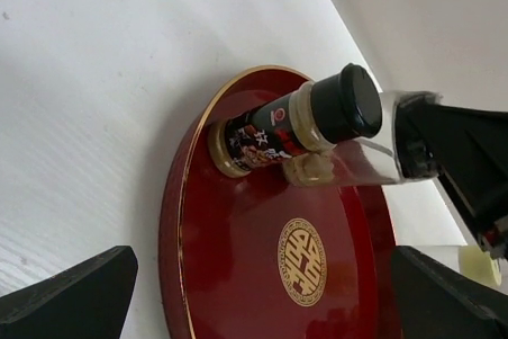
1. What's the overall length of the black-capped jar (cm)?
Approximately 10.8cm.
2. check: width of the black-capped jar < 2cm?
no
3. Camera-to-black-capped jar range (cm)?
The camera is 23.4cm from the black-capped jar.
4. Range to the tray (cm)?
Approximately 31.6cm.
5. Measure the straight-line distance from the tray at (284, 324) to the black-capped jar at (329, 110). Answer in cm.
Estimated: 16.0cm.
